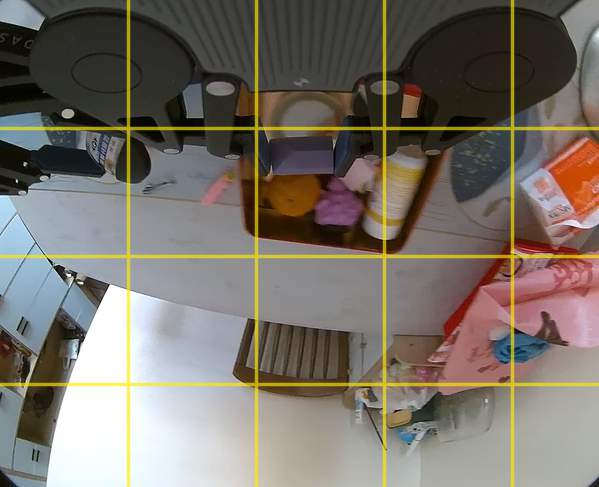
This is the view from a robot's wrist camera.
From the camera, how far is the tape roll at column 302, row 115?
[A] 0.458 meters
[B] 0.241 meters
B
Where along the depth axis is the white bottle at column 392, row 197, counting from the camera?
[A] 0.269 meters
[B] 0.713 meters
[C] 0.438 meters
A
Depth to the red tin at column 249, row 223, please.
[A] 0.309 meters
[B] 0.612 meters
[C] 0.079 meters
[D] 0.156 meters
A
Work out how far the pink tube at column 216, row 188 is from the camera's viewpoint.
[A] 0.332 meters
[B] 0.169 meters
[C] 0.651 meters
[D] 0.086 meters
A
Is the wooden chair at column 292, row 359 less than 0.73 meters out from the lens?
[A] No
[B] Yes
A
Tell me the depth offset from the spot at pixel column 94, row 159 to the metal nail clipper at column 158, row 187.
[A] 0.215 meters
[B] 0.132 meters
A
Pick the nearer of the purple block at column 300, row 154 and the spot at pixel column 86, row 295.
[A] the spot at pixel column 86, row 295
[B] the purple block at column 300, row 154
B
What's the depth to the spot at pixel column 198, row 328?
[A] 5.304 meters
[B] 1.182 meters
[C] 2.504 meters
B
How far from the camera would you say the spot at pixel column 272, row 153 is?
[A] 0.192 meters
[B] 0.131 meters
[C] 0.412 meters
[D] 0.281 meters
B
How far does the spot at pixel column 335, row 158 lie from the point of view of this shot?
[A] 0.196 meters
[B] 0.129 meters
B
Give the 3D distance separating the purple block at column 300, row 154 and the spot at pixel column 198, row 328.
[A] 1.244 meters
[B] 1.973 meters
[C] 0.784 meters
A
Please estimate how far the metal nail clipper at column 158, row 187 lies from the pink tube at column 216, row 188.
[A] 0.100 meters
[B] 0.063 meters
A
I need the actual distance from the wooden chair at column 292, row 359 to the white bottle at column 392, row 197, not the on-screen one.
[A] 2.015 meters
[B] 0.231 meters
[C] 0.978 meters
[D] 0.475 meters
C
